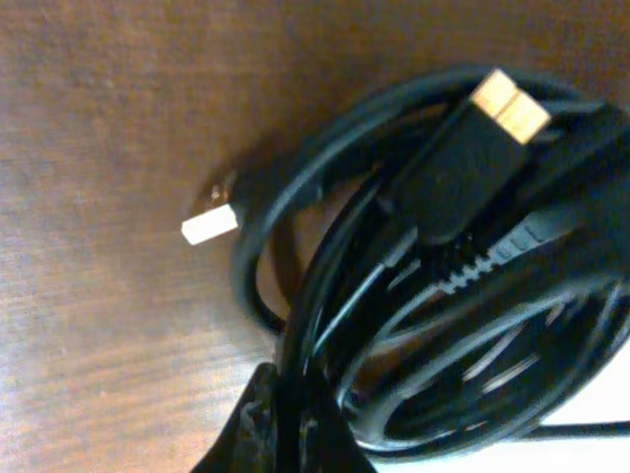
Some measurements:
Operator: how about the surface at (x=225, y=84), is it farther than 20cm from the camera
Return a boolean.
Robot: False
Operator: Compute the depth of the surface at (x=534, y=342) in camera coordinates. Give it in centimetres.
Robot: Estimated at 12cm.
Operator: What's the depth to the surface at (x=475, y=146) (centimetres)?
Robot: Roughly 8cm.
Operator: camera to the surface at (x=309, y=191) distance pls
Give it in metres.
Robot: 0.09m from the camera.
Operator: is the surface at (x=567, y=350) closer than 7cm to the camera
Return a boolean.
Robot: False
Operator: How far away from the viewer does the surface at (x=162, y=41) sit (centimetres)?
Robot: Close to 8cm.
